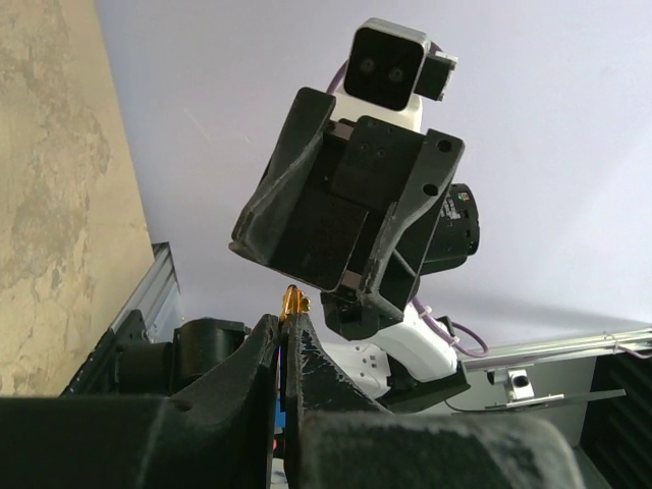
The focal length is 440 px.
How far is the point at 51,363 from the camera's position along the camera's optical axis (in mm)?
384

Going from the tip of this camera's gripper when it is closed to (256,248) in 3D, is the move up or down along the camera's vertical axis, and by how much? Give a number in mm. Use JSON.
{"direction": "up", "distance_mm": 25}

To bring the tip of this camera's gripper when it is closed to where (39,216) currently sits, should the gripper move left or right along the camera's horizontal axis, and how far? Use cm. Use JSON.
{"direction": "left", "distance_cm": 25.0}

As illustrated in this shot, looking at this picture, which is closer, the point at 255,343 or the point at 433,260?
the point at 255,343

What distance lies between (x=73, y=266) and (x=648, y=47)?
0.864 metres

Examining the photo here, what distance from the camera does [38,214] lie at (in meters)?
0.387

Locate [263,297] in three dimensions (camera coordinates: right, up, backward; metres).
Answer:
(-0.116, -0.099, -0.805)

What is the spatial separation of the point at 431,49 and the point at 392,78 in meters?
0.026

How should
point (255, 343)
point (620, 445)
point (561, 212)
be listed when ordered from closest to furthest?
1. point (255, 343)
2. point (561, 212)
3. point (620, 445)

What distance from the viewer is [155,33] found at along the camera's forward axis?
63.4 centimetres

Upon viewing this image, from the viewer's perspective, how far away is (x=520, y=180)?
2.493ft

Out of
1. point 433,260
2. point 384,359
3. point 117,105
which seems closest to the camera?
point 433,260

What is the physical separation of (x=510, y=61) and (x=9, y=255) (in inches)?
27.72

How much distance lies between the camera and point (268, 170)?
0.200 metres

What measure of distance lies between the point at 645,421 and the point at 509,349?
2662mm

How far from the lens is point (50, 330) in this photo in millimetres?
387

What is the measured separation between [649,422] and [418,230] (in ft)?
11.112

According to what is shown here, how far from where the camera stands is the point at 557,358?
0.883m

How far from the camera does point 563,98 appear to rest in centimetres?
71.1

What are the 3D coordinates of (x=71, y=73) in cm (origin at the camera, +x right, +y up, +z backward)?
(-28.5, 19.1, -47.9)

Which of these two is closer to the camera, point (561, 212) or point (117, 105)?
point (117, 105)

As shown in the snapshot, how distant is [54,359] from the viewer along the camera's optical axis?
38.9cm

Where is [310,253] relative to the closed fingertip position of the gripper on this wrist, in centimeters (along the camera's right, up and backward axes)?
(0.4, 2.2, -8.9)

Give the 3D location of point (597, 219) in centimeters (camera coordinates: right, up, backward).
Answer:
(48.7, 4.5, -79.8)

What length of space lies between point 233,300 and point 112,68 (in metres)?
0.426

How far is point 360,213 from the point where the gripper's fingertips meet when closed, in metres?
0.106

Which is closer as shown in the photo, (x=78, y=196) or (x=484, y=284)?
(x=78, y=196)
